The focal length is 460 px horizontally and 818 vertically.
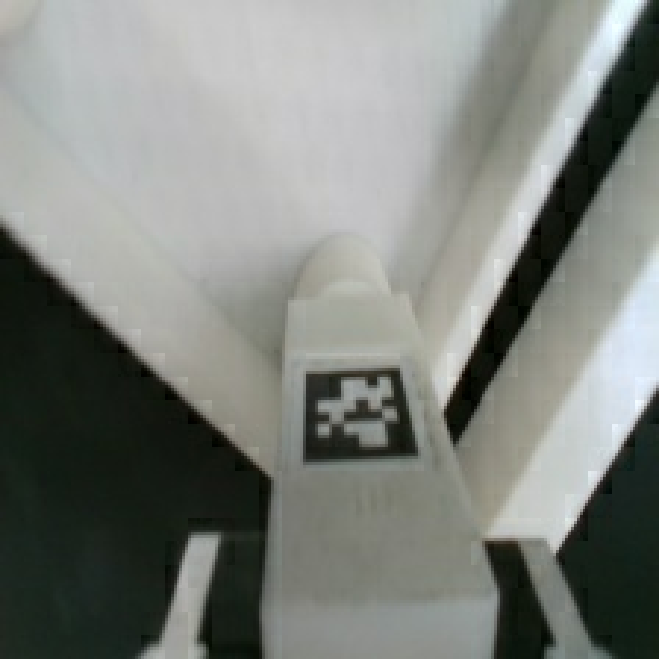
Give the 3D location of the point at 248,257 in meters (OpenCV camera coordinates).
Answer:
(-0.027, -0.012, 0.144)

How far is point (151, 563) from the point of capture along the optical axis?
0.169 m

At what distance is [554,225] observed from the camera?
15.0 cm

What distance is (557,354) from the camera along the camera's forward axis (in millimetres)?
142

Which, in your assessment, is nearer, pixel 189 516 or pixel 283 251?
pixel 283 251

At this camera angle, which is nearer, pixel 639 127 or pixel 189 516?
pixel 639 127

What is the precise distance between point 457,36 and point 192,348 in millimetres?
91

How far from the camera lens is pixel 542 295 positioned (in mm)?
154

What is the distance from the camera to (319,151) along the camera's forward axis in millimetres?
139

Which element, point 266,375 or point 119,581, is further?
point 119,581

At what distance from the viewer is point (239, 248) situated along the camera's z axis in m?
0.144

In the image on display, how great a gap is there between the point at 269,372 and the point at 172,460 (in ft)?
0.136

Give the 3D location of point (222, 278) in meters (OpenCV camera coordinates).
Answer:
(-0.035, -0.008, 0.145)

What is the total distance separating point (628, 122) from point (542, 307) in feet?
0.131

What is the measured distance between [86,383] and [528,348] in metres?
0.145

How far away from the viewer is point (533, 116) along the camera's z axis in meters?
0.129

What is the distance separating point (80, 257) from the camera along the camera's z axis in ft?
0.396

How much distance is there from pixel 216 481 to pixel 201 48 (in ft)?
0.268

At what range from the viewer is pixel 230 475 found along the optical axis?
164 mm

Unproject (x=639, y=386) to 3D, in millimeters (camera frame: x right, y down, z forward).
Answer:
(86, 10, 132)

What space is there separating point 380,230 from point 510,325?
0.049m
